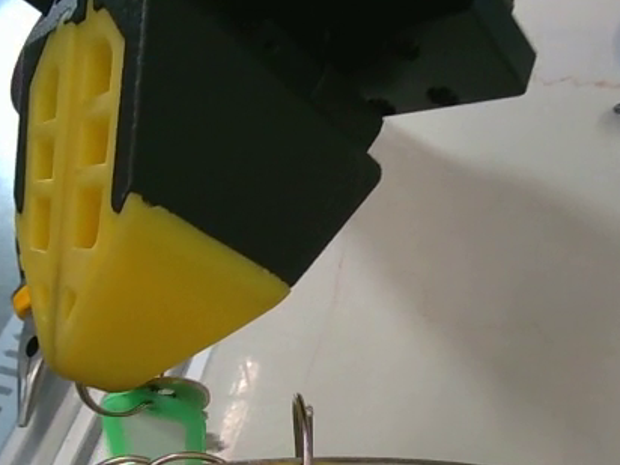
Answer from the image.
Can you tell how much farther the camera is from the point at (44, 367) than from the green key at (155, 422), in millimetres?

191mm

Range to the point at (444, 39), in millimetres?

108mm

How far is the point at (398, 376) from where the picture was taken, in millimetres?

297mm

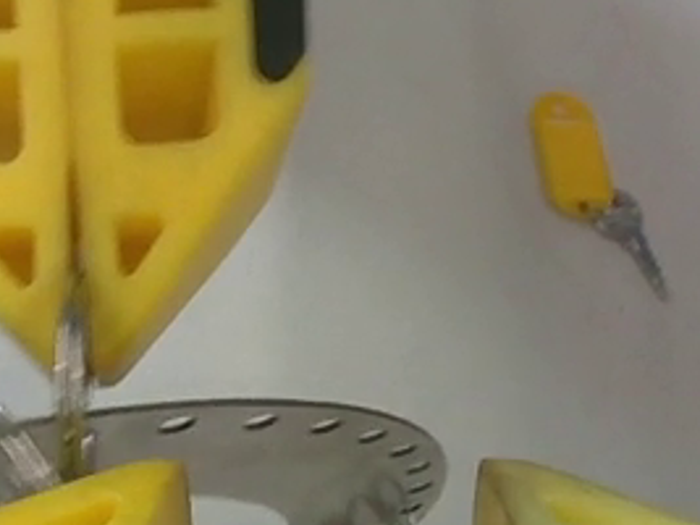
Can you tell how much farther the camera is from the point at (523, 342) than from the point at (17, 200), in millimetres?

205mm

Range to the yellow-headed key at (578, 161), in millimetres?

332mm

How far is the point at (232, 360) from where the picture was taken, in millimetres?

286mm

